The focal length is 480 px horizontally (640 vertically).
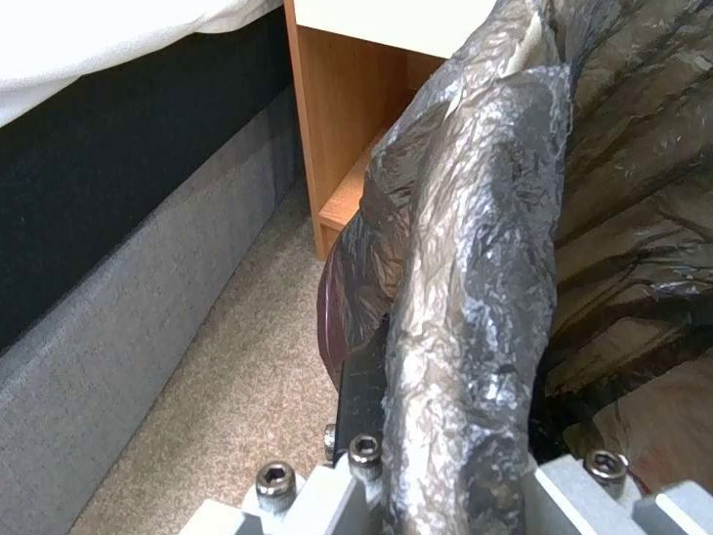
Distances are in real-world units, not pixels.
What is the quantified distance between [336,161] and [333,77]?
0.075 metres

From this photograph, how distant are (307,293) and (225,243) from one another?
0.100 metres

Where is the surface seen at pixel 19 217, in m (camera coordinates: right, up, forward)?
(-0.231, 0.026, 0.336)

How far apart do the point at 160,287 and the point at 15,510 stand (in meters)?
0.175

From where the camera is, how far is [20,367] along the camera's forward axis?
351 mm

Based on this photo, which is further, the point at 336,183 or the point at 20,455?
the point at 336,183

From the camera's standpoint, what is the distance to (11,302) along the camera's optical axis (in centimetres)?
34.2

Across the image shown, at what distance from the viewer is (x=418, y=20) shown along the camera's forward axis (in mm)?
452

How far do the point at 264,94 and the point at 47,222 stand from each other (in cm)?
25.7

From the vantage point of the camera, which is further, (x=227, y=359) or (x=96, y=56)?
(x=227, y=359)

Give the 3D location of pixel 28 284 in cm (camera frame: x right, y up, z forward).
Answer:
(-23.5, -0.9, 35.1)

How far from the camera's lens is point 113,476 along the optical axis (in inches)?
16.96

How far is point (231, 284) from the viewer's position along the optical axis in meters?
0.551

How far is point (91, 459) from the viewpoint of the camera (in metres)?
0.419

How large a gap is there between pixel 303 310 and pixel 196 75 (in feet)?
0.667

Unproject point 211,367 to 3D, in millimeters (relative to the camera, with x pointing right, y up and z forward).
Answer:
(-147, -77, 488)

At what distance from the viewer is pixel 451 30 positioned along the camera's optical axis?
448mm

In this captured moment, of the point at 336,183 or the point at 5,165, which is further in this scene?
the point at 336,183

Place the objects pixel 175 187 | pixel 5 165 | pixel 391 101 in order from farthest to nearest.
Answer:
pixel 391 101 → pixel 175 187 → pixel 5 165

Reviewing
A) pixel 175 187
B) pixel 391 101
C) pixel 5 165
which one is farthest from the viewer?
pixel 391 101

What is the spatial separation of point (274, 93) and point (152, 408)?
0.290 m

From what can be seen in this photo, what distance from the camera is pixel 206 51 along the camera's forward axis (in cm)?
45.2

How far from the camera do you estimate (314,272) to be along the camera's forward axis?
0.564 m
